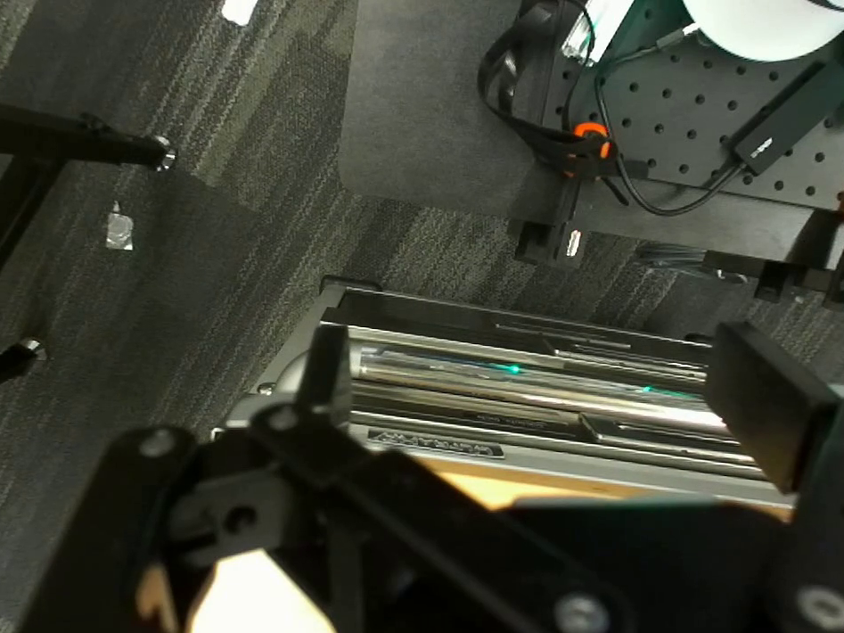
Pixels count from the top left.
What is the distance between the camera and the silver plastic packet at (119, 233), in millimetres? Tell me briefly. I'd estimate 1275mm.
